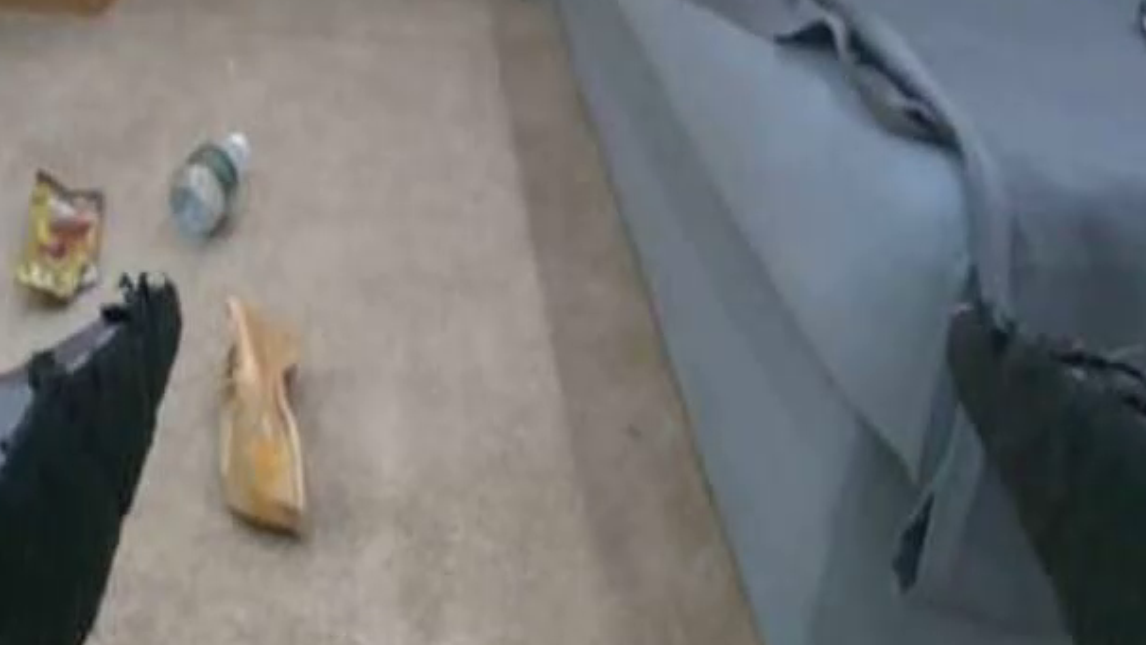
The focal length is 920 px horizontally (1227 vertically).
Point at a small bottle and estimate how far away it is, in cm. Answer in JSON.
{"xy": [212, 186], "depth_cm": 99.3}
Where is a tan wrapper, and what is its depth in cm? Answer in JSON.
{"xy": [263, 418], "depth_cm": 69.7}
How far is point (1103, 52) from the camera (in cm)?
58.5
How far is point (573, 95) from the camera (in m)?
1.446
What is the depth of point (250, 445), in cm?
68.8
